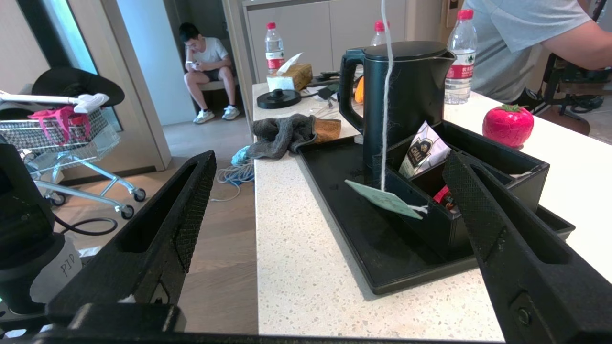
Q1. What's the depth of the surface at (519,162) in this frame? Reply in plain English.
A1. The surface at (519,162) is at a depth of 34.6 cm.

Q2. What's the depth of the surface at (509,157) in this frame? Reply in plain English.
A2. Along the camera's viewing axis, the surface at (509,157) is 35.8 cm out.

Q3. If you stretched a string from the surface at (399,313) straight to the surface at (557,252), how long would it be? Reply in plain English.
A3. A string stretched from the surface at (399,313) to the surface at (557,252) would measure 24.8 cm.

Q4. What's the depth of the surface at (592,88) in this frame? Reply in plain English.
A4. In camera coordinates, the surface at (592,88) has a depth of 94.3 cm.

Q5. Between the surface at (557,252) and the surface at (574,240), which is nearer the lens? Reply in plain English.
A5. Checking the surface at (574,240) against the surface at (557,252), the one with less depth is the surface at (557,252).

